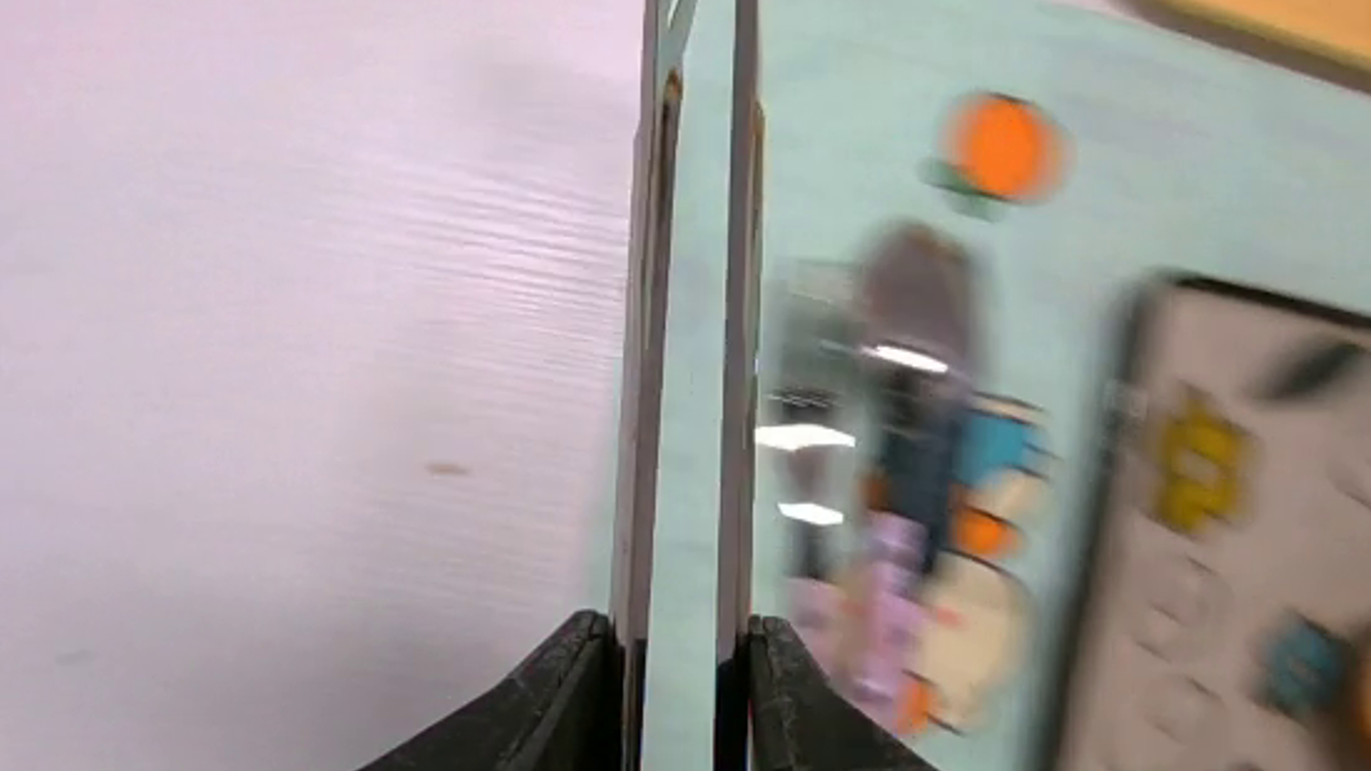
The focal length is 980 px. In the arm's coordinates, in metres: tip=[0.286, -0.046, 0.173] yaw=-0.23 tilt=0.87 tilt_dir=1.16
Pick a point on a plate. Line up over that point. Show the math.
Plate: pixel (1232, 644)
Spot straight below the gripper: (590, 564)
Offset right in the picture ~ 0.221 m
Offset up in the picture ~ -0.030 m
Picture right, in the arm's axes = (cos(yaw), sin(yaw)) = (cos(-0.23), sin(-0.23)) = (0.974, -0.228)
Picture up, in the arm's axes = (-sin(yaw), cos(yaw)) = (0.228, 0.974)
Move = offset right * picture right + offset up * picture up = 0.221 * (0.974, -0.228) + (-0.030) * (0.228, 0.974) = (0.208, -0.080) m
Target = tip + move = (0.286, -0.046) + (0.208, -0.080) = (0.494, -0.126) m
Distance to move = sqrt(0.208**2 + (-0.080)**2) = 0.223 m
Lined up to begin with (within 0.02 m)? 0.223 >= 0.02, so no
